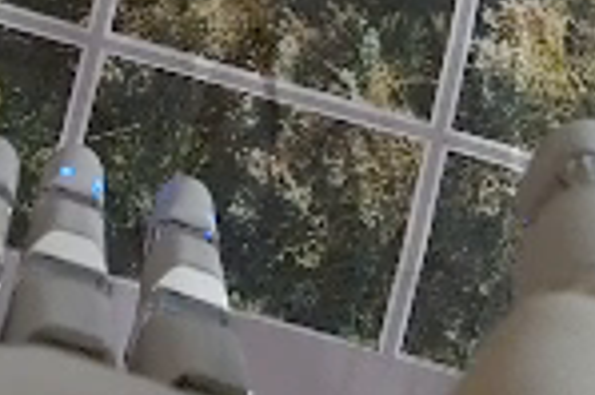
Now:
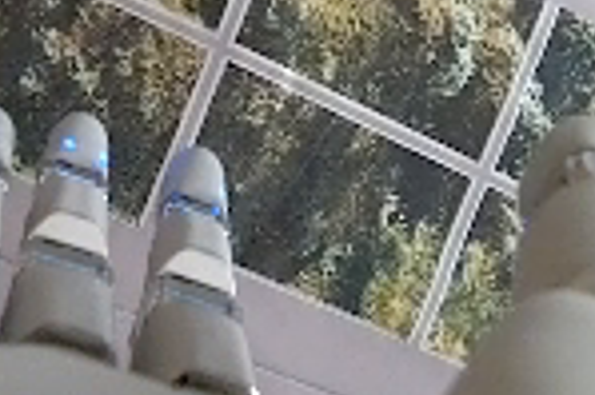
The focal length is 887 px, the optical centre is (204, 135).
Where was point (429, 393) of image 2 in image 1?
out of view
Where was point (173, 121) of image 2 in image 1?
[399, 227]
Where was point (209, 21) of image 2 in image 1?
[420, 111]
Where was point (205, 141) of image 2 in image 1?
[437, 243]
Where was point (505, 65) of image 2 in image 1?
out of view
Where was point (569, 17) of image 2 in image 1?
out of view
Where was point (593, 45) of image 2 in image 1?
out of view
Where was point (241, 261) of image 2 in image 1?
hidden
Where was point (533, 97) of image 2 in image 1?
out of view
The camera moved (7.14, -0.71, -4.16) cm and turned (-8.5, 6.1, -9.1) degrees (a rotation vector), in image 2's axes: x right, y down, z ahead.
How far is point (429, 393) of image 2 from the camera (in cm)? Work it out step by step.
Same point in image 1: out of view, so can't triangulate
Depth by eye ≈ 60.1 cm
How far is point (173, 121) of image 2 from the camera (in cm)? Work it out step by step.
Same point in image 1: (399, 227)
Lens distortion: small, but non-square pixels can throw off triangulation
Depth by eye ≈ 54.7 cm
